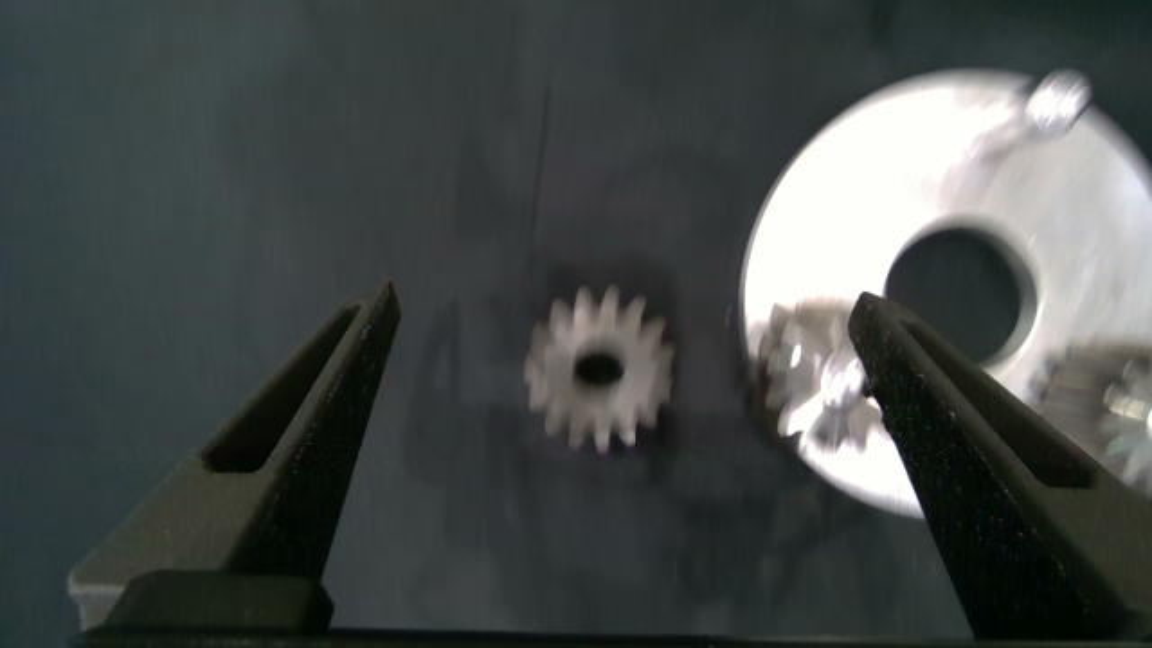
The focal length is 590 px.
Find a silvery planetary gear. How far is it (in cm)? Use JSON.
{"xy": [594, 405], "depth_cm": 16.7}
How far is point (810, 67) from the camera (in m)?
0.187
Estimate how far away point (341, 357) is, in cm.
9.8
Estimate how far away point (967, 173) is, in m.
0.186
